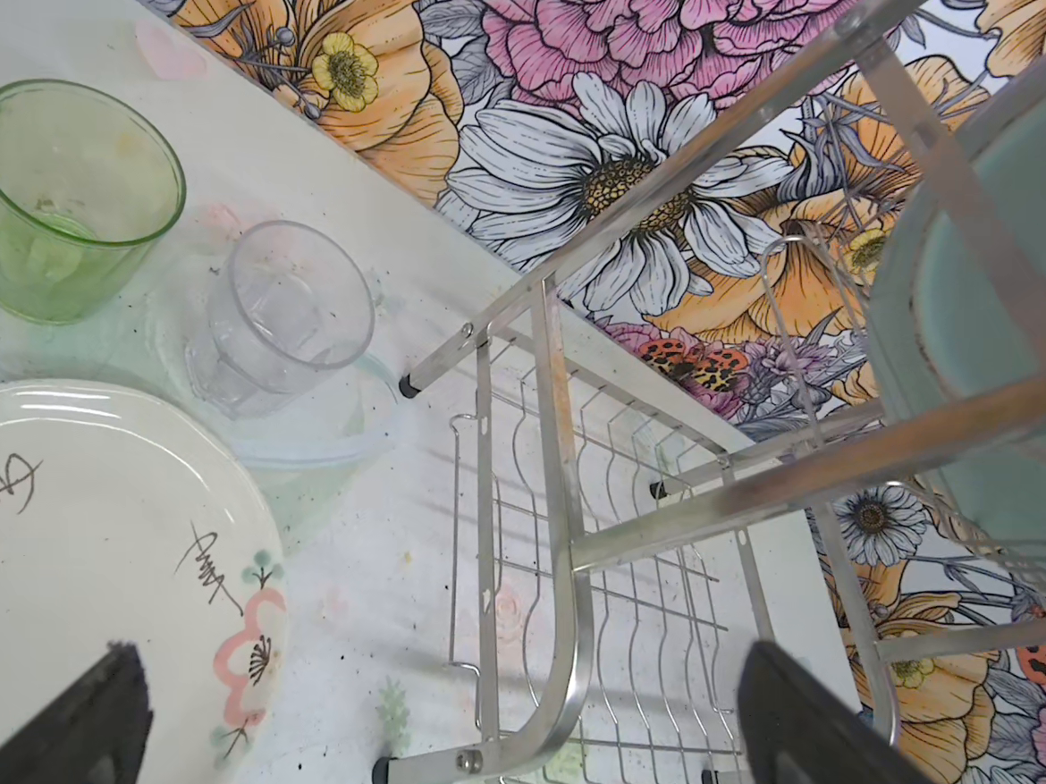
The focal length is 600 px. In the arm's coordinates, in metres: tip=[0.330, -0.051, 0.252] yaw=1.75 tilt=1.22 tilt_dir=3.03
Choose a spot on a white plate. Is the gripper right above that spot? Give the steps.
White plate: pixel (42, 521)
Spot straight below the gripper: (72, 778)
Gap right in the picture ≈ -0.043 m
Gap up in the picture ≈ 0.087 m
Picture right, in the arm's axes = (cos(yaw), sin(yaw)) = (cos(1.75), sin(1.75)) = (-0.178, 0.984)
Picture up, in the arm's axes = (-sin(yaw), cos(yaw)) = (-0.984, -0.178)
Move = gap right * picture right + gap up * picture up = -0.043 * (-0.178, 0.984) + 0.087 * (-0.984, -0.178) = (-0.078, -0.058) m
New position = tip + move = (0.330, -0.051) + (-0.078, -0.058) = (0.252, -0.109) m
Length of the move = sqrt((-0.078)^2 + (-0.058)^2) = 0.097 m
Lined up (within 0.02 m)? 0.097 >= 0.02, so no
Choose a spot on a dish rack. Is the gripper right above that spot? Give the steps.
Dish rack: pixel (626, 719)
Spot straight below the gripper: (72, 778)
Gap right in the picture ≈ 0.366 m
Gap up in the picture ≈ 0.044 m
Picture right, in the arm's axes = (cos(yaw), sin(yaw)) = (cos(1.75), sin(1.75)) = (-0.178, 0.984)
Picture up, in the arm's axes = (-sin(yaw), cos(yaw)) = (-0.984, -0.178)
Move = gap right * picture right + gap up * picture up = 0.366 * (-0.178, 0.984) + 0.044 * (-0.984, -0.178) = (-0.108, 0.352) m
New position = tip + move = (0.330, -0.051) + (-0.108, 0.352) = (0.222, 0.301) m
Length of the move = sqrt((-0.108)^2 + 0.352^2) = 0.368 m
Lined up (within 0.02 m)? 0.368 >= 0.02, so no
